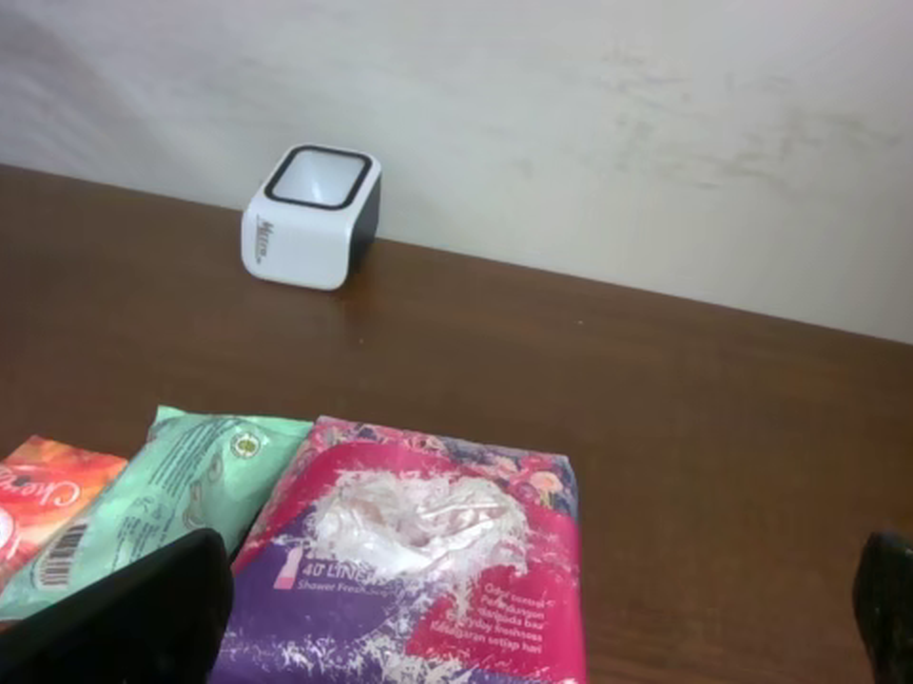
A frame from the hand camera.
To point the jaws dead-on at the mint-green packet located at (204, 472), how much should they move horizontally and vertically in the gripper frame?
Left by 148 mm; down by 96 mm.
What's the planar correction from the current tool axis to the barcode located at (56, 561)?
Left by 182 mm; down by 102 mm.
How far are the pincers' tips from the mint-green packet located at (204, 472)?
Around 232 mm.
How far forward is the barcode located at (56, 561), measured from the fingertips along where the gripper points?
Around 103 mm.
